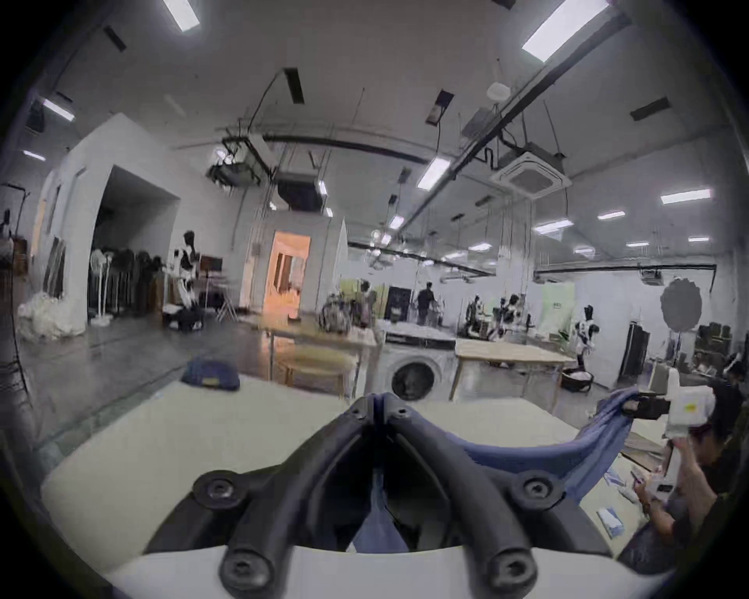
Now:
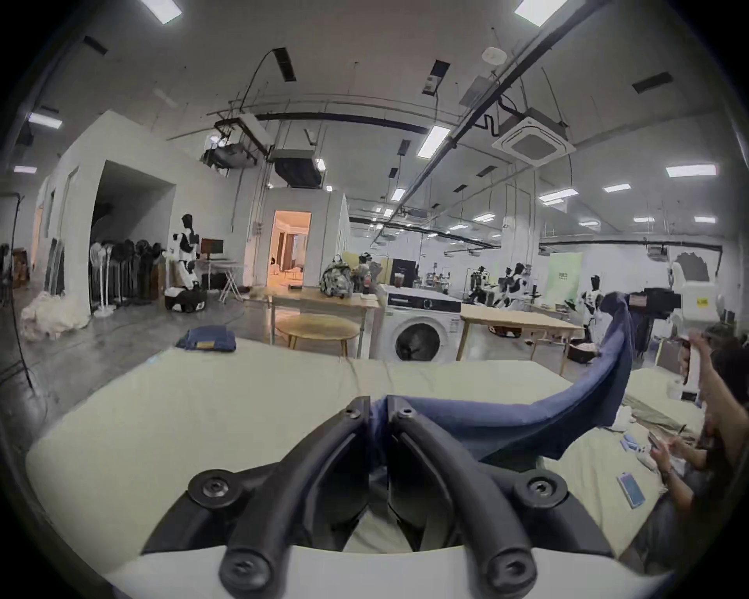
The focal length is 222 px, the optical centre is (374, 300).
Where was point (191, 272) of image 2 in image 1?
[189, 290]
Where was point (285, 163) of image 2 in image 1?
[288, 186]
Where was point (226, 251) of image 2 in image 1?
[225, 270]
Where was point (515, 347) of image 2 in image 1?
[509, 377]
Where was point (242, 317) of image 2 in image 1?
[238, 340]
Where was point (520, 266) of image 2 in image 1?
[514, 297]
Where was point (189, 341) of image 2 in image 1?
[193, 376]
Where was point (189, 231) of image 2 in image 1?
[190, 248]
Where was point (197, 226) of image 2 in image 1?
[198, 244]
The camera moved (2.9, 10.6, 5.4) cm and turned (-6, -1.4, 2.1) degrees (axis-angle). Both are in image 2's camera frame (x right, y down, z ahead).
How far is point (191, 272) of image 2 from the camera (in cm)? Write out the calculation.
Match in image 1: (189, 290)
Lens distortion: too large to triangulate
Depth ≈ 276.6 cm
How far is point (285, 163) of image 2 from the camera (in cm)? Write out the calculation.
Match in image 1: (288, 186)
Lens distortion: too large to triangulate
Depth ≈ 446.9 cm
